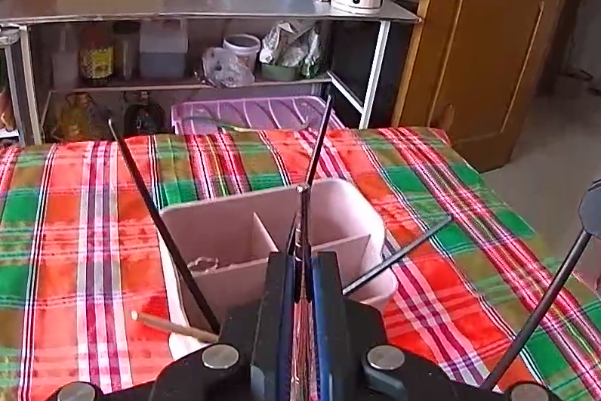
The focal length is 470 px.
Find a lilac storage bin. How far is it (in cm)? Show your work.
Pixel: (300, 112)
Edge pixels: (171, 117), (322, 112)
Apparent size = sqrt((322 - 171)^2 + (117 - 112)^2) = 151 px
True size: about 49.9 cm
Depth = focal length * true size / apparent size = 470 * 49.9 / 151 = 155.3 cm
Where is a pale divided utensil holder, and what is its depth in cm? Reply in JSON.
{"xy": [237, 231], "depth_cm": 32.9}
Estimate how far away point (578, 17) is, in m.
3.017
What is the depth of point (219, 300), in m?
0.289
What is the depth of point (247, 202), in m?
0.326
